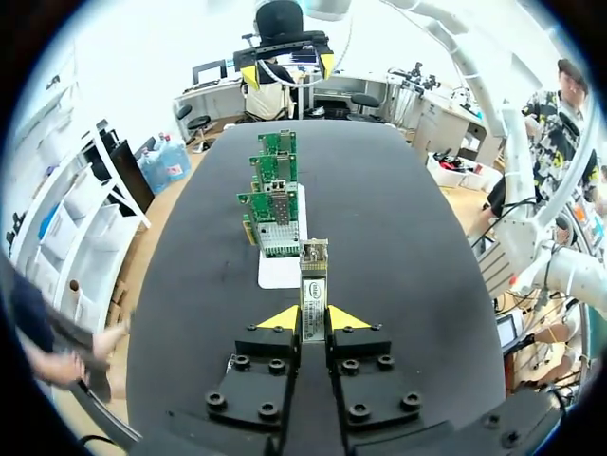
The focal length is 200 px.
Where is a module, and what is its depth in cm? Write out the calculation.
Pixel: (270, 222)
Endpoints: (238, 195), (297, 193)
Span in pixels = √((297 - 238)² + (195 - 193)²) = 59 px
Real span ≈ 6.4 cm
Depth = focal length × real span / span in pixels = 200 × 6.4 / 59 = 21.7 cm
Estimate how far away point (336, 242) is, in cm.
34.6
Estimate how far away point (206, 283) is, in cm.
29.1
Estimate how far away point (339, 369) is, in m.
0.064
